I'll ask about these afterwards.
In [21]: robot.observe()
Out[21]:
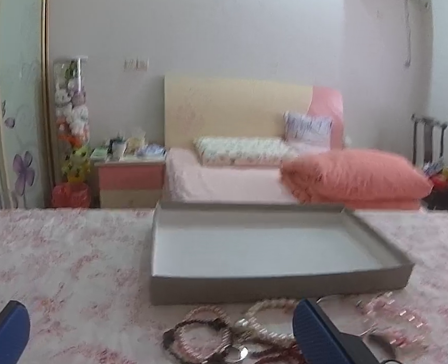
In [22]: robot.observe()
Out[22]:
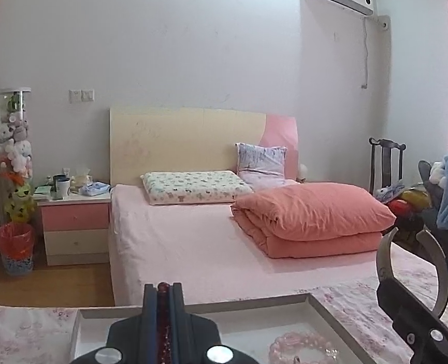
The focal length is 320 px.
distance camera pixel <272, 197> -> ~145 centimetres
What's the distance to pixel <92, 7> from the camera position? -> ~187 centimetres
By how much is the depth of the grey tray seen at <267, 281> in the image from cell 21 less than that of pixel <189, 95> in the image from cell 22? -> 197 centimetres
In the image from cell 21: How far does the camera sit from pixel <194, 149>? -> ~232 centimetres
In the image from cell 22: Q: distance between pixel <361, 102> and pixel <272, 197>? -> ~205 centimetres
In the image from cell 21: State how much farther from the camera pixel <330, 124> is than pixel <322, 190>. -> ~114 centimetres
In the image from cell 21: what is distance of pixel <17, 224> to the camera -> ~43 centimetres
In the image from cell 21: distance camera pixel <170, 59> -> ~221 centimetres
